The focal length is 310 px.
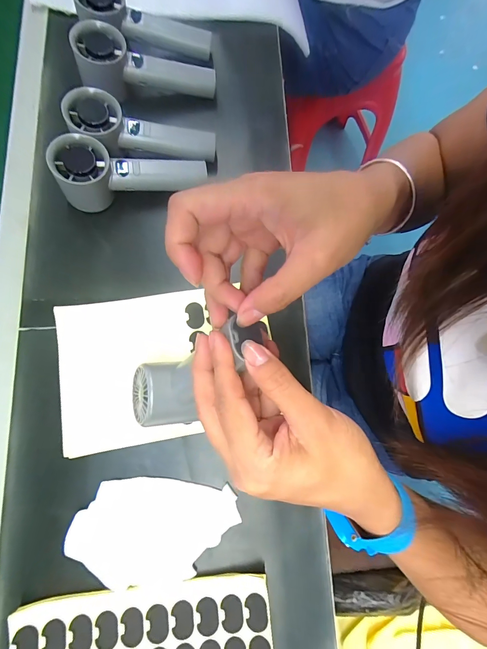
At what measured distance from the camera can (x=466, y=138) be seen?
256 millimetres

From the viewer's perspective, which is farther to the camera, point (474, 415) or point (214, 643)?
point (214, 643)

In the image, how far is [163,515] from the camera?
301 mm

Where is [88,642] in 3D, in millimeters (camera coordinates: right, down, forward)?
(-133, 274, 271)

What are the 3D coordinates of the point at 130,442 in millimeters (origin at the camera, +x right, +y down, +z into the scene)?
(-113, 118, 314)

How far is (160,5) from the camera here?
56.5 centimetres

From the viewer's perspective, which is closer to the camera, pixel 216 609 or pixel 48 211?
pixel 216 609

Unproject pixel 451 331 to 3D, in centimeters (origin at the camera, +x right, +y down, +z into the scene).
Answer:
(14.9, 0.5, 22.5)

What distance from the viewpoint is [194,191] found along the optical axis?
0.154 m

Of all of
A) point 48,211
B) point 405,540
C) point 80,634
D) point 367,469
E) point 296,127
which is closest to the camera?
point 367,469

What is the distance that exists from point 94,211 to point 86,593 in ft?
1.239

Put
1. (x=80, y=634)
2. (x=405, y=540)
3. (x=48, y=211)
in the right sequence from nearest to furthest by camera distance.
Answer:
(x=405, y=540) → (x=80, y=634) → (x=48, y=211)

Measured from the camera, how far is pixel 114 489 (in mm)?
303

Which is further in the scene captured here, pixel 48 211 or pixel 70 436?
pixel 48 211

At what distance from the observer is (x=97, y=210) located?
14.00 inches

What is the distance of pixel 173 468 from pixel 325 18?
0.725m

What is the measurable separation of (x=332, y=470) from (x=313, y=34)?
28.08 inches

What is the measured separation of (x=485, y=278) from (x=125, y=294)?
0.318 meters

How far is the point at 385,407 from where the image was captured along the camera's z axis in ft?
1.377

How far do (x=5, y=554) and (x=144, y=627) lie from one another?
141 millimetres

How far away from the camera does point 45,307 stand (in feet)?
1.106

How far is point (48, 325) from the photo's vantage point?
1.097 feet

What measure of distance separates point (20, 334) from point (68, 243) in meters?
0.109
